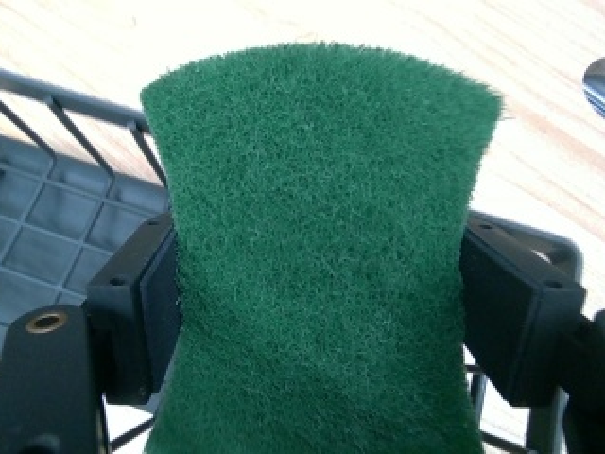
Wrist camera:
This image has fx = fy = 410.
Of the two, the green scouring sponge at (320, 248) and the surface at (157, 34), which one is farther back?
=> surface at (157, 34)
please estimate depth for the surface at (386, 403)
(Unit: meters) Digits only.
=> 0.08
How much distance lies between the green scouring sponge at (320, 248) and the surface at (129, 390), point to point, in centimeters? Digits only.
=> 4
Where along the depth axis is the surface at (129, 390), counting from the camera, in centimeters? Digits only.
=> 7
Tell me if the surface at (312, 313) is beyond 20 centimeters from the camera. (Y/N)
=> N
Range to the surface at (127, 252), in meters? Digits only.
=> 0.08
